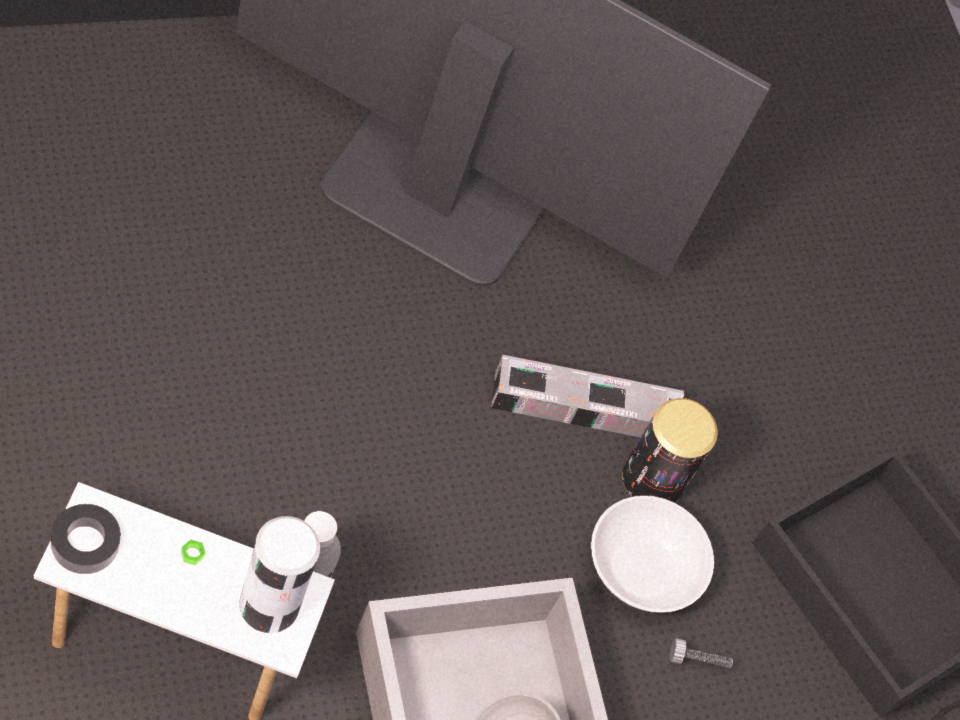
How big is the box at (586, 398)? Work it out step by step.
Physical size ~ 16.9 cm
Endpoints: (494, 380), (654, 412)
Size in the image = sqrt((654 - 494)**2 + (412 - 380)**2) = 163 px
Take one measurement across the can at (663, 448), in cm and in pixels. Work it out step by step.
Physical size ~ 6.4 cm
Endpoints: (642, 434), (696, 470)
Size in the image = sqrt((696 - 642)**2 + (470 - 434)**2) = 65 px
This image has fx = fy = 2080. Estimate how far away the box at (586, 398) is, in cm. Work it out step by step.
Distance = focal length * physical size / size in the image = 2080 * 16.9 / 163 = 215.7 cm
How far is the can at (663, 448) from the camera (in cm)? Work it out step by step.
Distance = focal length * physical size / size in the image = 2080 * 6.4 / 65 = 204.8 cm
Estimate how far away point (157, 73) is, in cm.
226.5
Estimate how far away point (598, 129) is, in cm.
205.7
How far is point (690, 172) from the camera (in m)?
2.039
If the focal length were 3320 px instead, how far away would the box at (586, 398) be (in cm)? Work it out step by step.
Distance = focal length * physical size / size in the image = 3320 * 16.9 / 163 = 344.2 cm
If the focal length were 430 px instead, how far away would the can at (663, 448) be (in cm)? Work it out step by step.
Distance = focal length * physical size / size in the image = 430 * 6.4 / 65 = 42.3 cm
